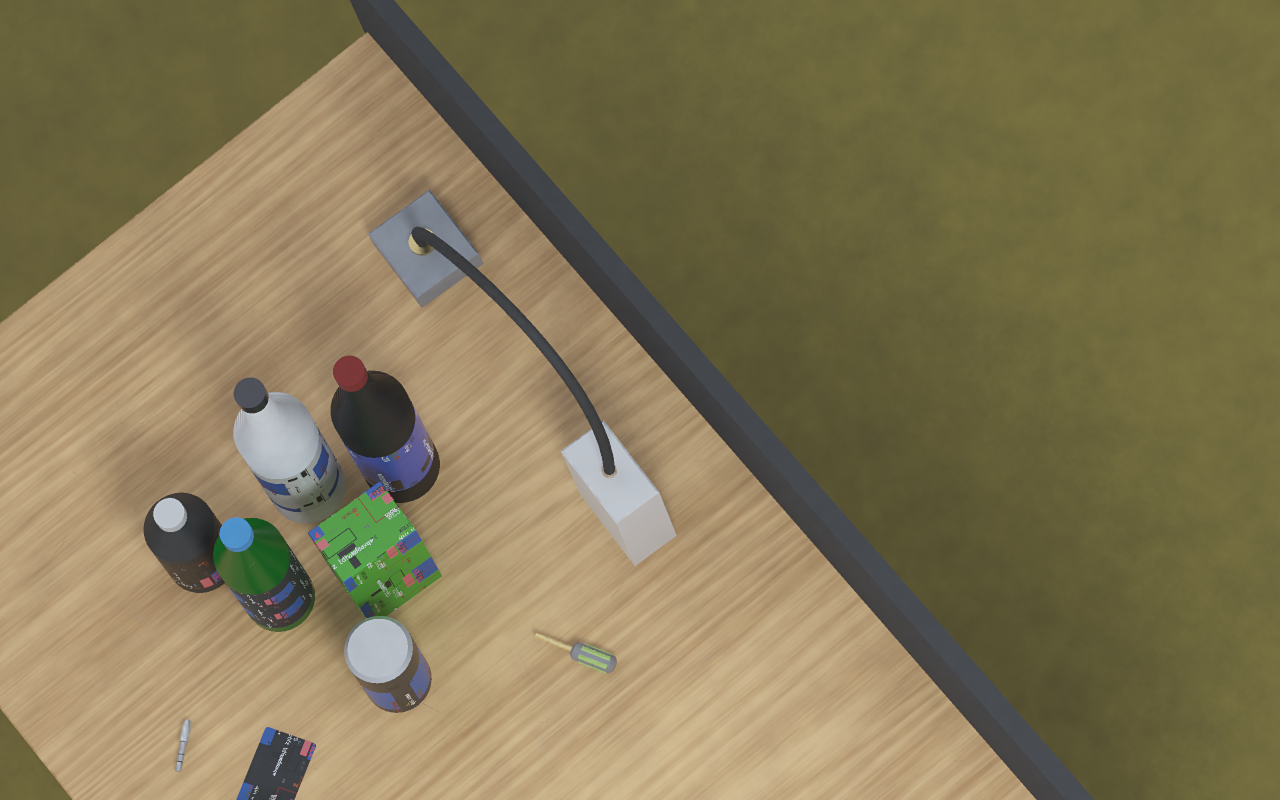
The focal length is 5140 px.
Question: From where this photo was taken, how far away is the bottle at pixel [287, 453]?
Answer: The depth is 4.86 m.

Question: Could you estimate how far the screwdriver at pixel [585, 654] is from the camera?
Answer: Approximately 4.95 m.

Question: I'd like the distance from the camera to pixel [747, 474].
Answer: Depth: 5.00 m.

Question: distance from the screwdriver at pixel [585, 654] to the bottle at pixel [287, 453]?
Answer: Around 0.35 m.

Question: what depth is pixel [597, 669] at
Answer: Pixel [597, 669] sits about 4.95 m away.

